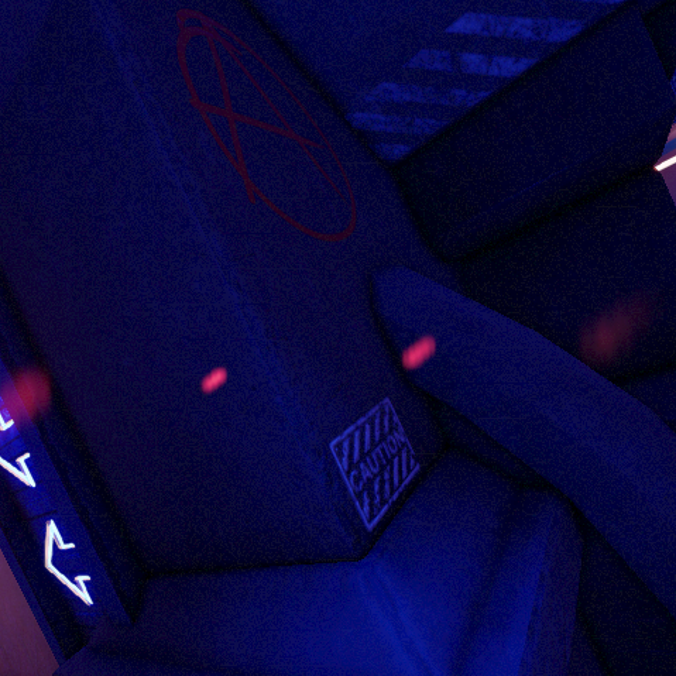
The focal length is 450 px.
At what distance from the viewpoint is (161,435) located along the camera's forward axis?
10.8ft

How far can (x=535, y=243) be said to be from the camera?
5186 mm

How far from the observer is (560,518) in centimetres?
333

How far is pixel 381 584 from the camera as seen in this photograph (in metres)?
2.48

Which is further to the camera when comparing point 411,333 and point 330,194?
point 330,194

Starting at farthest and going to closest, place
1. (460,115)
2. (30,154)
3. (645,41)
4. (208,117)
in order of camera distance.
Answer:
(460,115), (645,41), (30,154), (208,117)

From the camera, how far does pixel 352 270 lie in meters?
3.75

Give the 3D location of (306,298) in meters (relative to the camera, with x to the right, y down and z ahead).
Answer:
(-0.22, -0.26, 3.11)

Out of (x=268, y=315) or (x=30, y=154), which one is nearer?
(x=268, y=315)

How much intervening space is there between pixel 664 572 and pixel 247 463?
9.63ft

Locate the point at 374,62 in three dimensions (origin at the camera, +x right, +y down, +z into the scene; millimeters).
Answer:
(315, -2510, 4380)

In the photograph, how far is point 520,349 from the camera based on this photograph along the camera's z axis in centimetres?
356

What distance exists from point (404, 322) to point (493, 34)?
2644 millimetres

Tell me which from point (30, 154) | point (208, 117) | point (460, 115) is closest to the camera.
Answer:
point (208, 117)

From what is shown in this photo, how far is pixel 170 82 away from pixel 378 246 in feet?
7.17

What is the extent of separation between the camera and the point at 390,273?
4.20 meters

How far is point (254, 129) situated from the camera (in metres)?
3.37

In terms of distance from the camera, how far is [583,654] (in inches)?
138

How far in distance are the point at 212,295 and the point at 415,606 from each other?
211 centimetres

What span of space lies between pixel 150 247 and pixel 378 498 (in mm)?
2201

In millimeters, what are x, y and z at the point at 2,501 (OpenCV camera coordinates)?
(-4013, 1957, 4960)

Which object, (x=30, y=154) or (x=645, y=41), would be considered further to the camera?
(x=645, y=41)

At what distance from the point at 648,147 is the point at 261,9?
362 cm
